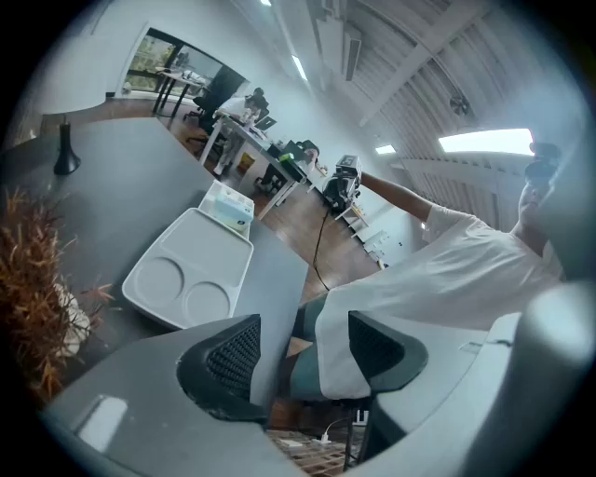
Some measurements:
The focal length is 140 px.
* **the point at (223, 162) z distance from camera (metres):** 1.62
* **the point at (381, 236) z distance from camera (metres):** 4.60
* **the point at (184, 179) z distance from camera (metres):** 0.41
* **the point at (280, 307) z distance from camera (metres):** 0.43
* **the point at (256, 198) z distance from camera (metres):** 2.01
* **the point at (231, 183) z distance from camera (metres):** 1.77
